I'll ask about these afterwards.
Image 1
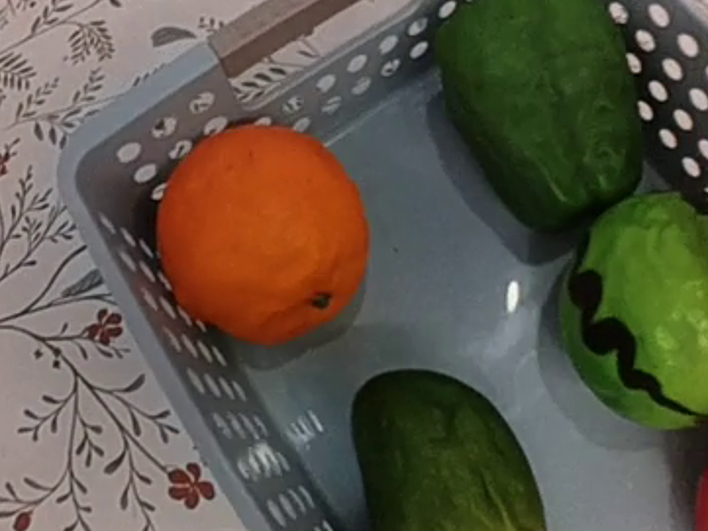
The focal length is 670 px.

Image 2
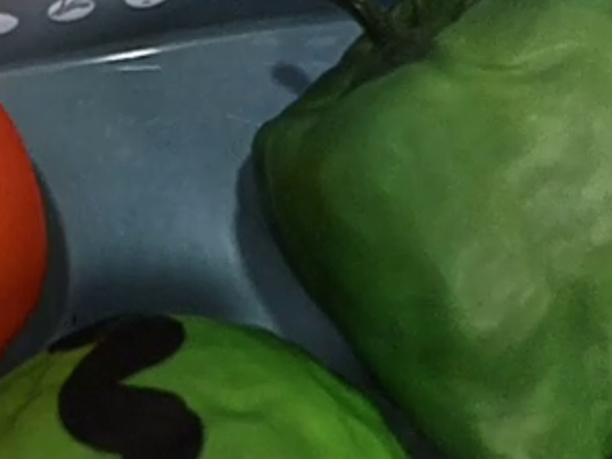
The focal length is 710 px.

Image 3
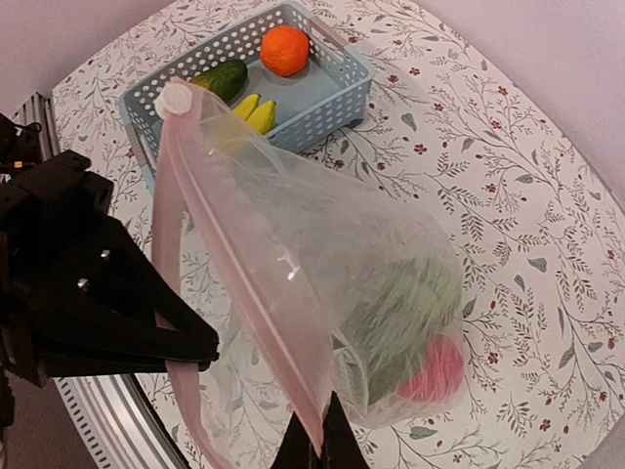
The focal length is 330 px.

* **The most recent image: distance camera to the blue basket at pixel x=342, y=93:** 351 millimeters
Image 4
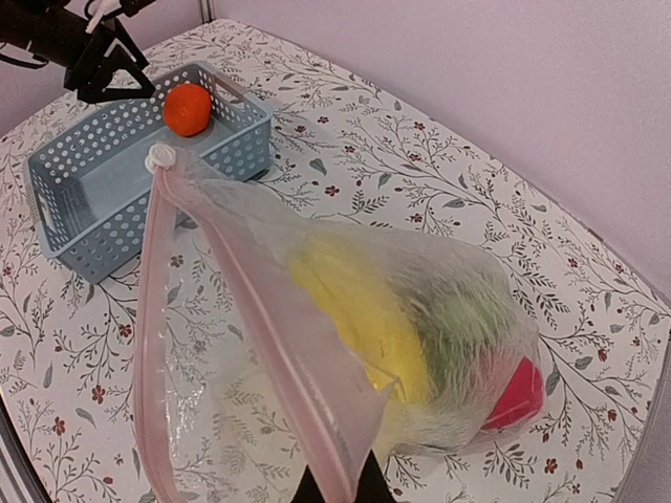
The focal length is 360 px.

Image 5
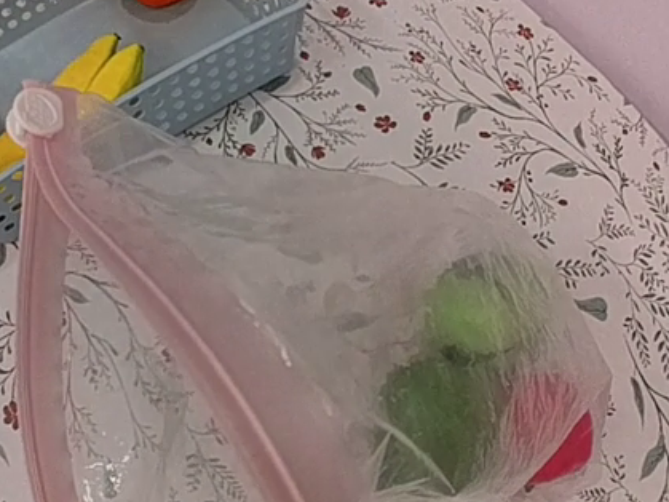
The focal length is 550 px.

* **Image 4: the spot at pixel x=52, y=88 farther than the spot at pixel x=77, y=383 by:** 277 millimeters
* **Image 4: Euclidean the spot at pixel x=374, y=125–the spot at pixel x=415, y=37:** 156 millimeters
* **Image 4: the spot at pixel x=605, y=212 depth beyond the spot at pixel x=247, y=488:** 157 millimeters
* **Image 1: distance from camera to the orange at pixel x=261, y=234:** 199 millimeters
